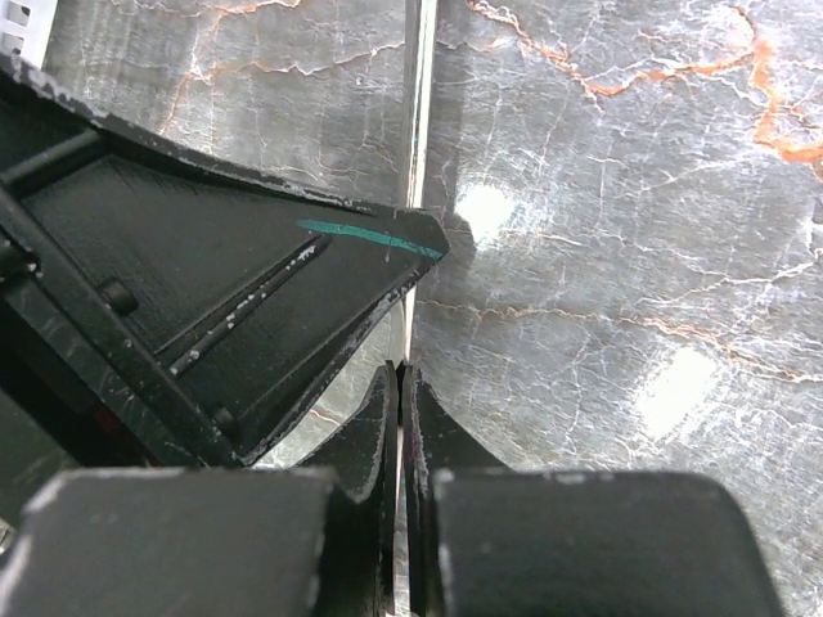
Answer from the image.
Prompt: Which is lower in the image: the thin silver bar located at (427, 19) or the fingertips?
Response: In the image, the fingertips appear lower than the thin silver bar located at (427, 19).

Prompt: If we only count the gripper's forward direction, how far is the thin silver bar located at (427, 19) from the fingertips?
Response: The thin silver bar located at (427, 19) is 0.078 m ahead.

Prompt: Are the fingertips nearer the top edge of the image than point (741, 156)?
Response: No.

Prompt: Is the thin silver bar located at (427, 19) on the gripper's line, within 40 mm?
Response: no

